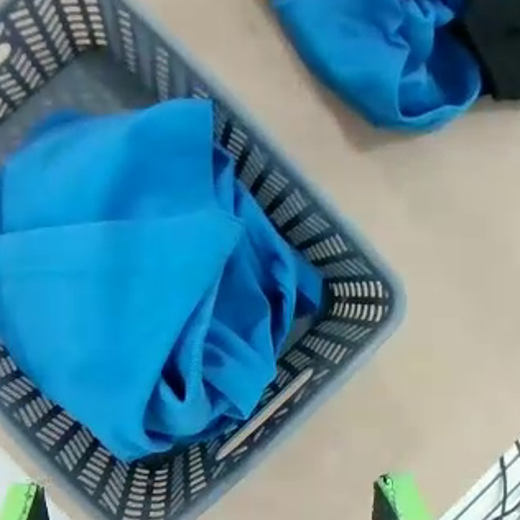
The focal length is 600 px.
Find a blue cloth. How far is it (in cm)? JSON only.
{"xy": [150, 292], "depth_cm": 28.1}
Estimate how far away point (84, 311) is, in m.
0.295
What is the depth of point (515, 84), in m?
0.400
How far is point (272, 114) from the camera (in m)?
0.442
